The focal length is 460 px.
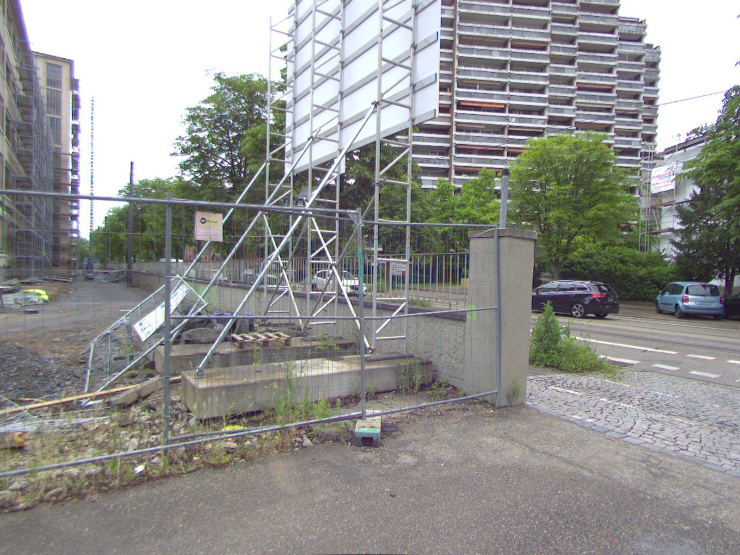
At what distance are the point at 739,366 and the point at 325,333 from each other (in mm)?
7936

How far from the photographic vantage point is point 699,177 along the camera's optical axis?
20.2m

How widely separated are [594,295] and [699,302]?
5.61 m

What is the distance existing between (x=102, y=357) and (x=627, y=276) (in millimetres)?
29669

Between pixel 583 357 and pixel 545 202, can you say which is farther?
pixel 545 202

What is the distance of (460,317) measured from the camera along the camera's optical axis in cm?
567

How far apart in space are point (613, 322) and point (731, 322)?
5961 millimetres

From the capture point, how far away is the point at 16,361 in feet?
18.3

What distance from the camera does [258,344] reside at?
6.76 meters

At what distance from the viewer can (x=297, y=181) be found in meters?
18.6

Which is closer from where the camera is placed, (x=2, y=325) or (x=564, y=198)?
(x=2, y=325)

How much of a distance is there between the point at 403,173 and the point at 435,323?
78.5 inches

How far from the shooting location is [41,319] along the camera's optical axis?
12384mm

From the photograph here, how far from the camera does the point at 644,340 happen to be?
11.6 m

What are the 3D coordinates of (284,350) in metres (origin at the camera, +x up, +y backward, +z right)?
(-1.08, -6.96, -1.31)

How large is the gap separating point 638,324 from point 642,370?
780cm

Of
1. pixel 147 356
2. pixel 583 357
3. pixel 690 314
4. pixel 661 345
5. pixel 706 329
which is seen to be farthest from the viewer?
pixel 690 314

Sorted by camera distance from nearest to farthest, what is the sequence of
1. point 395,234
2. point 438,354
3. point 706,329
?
point 438,354 < point 706,329 < point 395,234

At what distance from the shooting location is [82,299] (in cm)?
1956

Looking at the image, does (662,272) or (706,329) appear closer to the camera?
(706,329)

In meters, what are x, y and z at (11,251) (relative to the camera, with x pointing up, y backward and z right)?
(2.22, -39.96, -31.55)

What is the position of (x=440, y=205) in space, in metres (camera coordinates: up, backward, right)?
(8.11, -53.51, 8.22)

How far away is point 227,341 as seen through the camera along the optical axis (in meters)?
6.87
